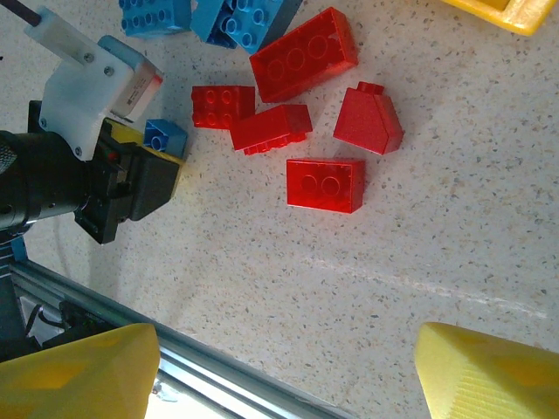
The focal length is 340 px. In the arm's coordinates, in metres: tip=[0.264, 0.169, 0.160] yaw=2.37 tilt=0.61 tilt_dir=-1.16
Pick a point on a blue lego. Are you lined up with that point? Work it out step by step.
Blue lego: at (258, 22)
Spot straight below the gripper: (415, 218)
Offset right in the image ≈ -0.098 m
Offset up in the image ≈ 0.122 m
Image right, in the arm's axes = (cos(yaw), sin(yaw)) = (cos(2.37), sin(2.37)) = (-0.717, 0.697)
Image up, in the arm's axes = (-sin(yaw), cos(yaw)) = (-0.697, -0.717)
Move = offset right * image right + offset up * image up = -0.098 * (-0.717, 0.697) + 0.122 * (-0.697, -0.717) = (-0.015, -0.156) m
Goal = tip + move = (0.264, 0.169) + (-0.015, -0.156) = (0.249, 0.013) m
Distance to move = sqrt((-0.015)^2 + (-0.156)^2) = 0.157 m
Lined up (within 0.02 m)? 0.157 >= 0.02, so no
